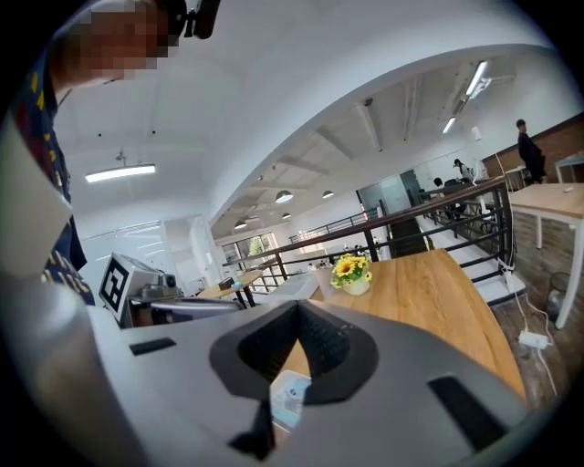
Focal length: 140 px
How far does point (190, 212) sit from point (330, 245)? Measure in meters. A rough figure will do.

5.09 m

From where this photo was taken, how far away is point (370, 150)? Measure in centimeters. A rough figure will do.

467 cm

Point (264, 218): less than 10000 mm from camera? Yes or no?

Yes

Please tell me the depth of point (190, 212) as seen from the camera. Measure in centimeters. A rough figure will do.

280 cm

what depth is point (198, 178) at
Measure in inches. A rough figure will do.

119 in

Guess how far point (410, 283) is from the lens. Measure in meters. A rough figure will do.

0.46 m

